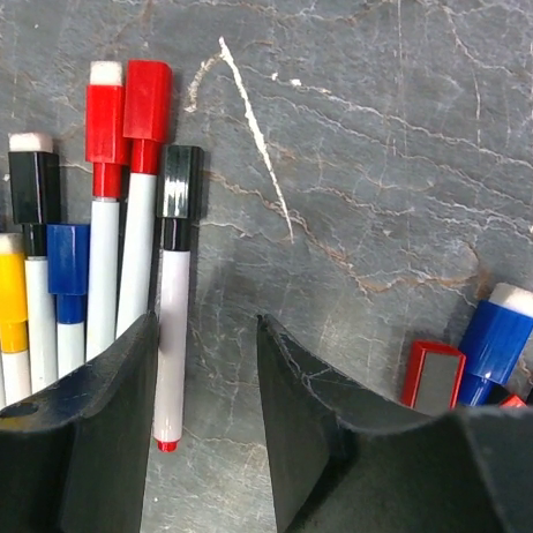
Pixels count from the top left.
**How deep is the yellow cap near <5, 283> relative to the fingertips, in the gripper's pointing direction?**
1.4 cm

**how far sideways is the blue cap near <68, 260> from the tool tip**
4.5 cm left

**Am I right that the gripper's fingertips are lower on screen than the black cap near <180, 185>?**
yes

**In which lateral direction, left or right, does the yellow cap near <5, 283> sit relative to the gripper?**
left

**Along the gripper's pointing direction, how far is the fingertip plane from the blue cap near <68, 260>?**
1.7 cm

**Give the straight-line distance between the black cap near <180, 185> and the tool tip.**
4.7 cm

